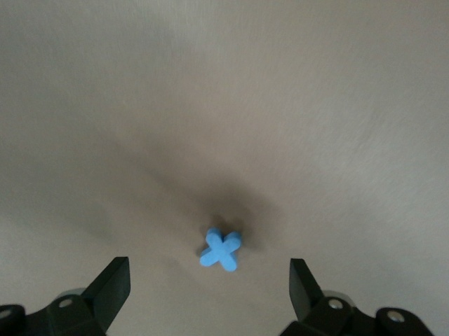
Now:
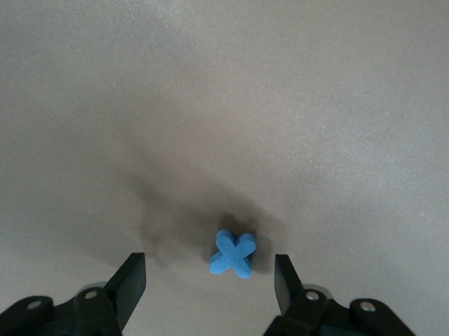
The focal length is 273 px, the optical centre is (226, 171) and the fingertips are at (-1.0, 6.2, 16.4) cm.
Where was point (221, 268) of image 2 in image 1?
[210, 261]
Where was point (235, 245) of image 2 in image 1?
[222, 241]
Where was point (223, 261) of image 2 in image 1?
[212, 255]
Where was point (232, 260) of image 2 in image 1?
[220, 254]
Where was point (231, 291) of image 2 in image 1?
[219, 283]
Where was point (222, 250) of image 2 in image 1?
[211, 245]
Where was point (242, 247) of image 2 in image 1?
[228, 244]
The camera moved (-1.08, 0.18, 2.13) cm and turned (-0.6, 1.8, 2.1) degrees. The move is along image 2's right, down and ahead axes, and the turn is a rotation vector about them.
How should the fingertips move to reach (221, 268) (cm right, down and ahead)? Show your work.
In image 1: (210, 261)
Lens distortion: small
With the camera's turn undone = (210, 261) rotated by (0.6, -1.8, -2.1) degrees = (205, 259)
Parallax in x = 205 − 221 = -16 px
Pixels from centre = 205 − 226 = -21 px
Depth = (focal length × move right − pixels from centre × move ahead) / parallax = (273 × (-1.08) − (-21) × 2.13) / (-16) = (-294.84 − (-44.73)) / (-16) = -250.11 / (-16) = 15.6 cm
Right of the camera = (x − centre x) × depth / focal length = (221 − 226) × 15.6 / 273 = -0.3 cm
Down from the camera = (y − centre y) × depth / focal length = (268 − 171) × 15.6 / 273 = 5.5 cm
From the fingertips = (right, down, depth) − fingertips = (-0.3, 5.5, 15.6) − (-1.0, 6.2, 16.4) = (0.7, -0.7, -0.8) cm
Is that point where the fingertips would close? yes
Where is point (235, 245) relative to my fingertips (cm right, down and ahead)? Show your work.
In image 1: (222, 241)
Lens distortion: small
With the camera's turn undone = (222, 241) rotated by (0.6, -1.8, -2.1) degrees = (216, 238)
Parallax in x = 216 − 235 = -19 px
Pixels from centre = 216 − 226 = -10 px
Depth = (focal length × move right − pixels from centre × move ahead) / parallax = (273 × (-1.08) − (-10) × 2.13) / (-19) = (-294.84 − (-21.3)) / (-19) = -273.54 / (-19) = 14.4 cm
Right of the camera = (x − centre x) × depth / focal length = (235 − 226) × 14.4 / 273 = 0.5 cm
Down from the camera = (y − centre y) × depth / focal length = (245 − 171) × 14.4 / 273 = 3.9 cm
From the fingertips = (right, down, depth) − fingertips = (0.5, 3.9, 14.4) − (-1.0, 6.2, 16.4) = (1.5, -2.3, -2.0) cm
Is that point where the fingertips would close? no
